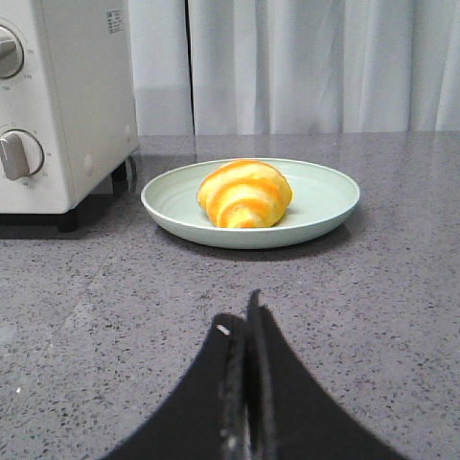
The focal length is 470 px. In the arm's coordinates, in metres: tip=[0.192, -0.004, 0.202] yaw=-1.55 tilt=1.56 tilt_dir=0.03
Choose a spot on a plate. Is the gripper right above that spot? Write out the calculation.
Plate: pixel (324, 201)
Where the gripper would land: below the image
Gap right in the image ≈ 0.075 m
Gap up in the image ≈ 0.332 m
Image right, in the arm's axes = (cos(yaw), sin(yaw)) = (cos(-1.55), sin(-1.55)) = (0.021, -1.000)
Image up, in the arm's axes = (-sin(yaw), cos(yaw)) = (1.000, 0.021)
Move = gap right * image right + gap up * image up = 0.075 * (0.021, -1.000) + 0.332 * (1.000, 0.021) = (0.334, -0.068) m
Goal = tip + move = (0.192, -0.004) + (0.334, -0.068) = (0.526, -0.072) m
Distance to move = sqrt(0.334^2 + (-0.068)^2) = 0.341 m
Lined up (within 0.02 m)? 0.341 >= 0.02, so no
